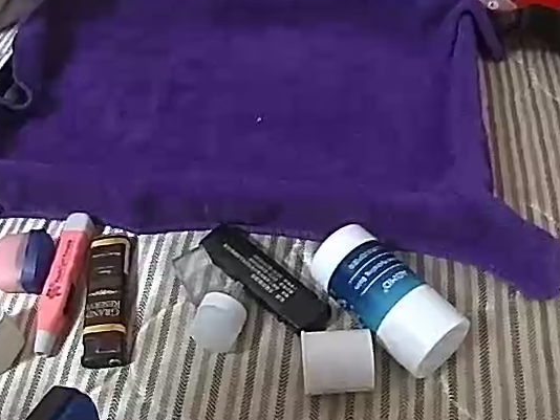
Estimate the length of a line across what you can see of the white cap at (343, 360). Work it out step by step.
Physical size ~ 3.1 cm
Endpoints: (302, 363), (373, 358)
Size in pixels = sqrt((373 - 302)**2 + (363 - 358)**2) = 71 px
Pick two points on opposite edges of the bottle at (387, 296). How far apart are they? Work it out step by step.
Physical size ~ 3.2 cm
Endpoints: (364, 323), (411, 271)
Size in pixels = sqrt((411 - 364)**2 + (323 - 271)**2) = 70 px
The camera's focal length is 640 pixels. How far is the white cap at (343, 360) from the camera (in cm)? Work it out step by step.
Depth = focal length * physical size / size in pixels = 640 * 3.1 / 71 = 27.9 cm
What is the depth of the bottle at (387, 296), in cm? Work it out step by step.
Depth = focal length * physical size / size in pixels = 640 * 3.2 / 70 = 29.3 cm
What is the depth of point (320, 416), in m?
0.279
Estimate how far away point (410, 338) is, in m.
0.274
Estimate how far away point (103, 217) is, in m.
0.339
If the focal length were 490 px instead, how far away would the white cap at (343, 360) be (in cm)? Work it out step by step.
Depth = focal length * physical size / size in pixels = 490 * 3.1 / 71 = 21.4 cm
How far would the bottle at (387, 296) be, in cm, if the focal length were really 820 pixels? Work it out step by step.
Depth = focal length * physical size / size in pixels = 820 * 3.2 / 70 = 37.5 cm
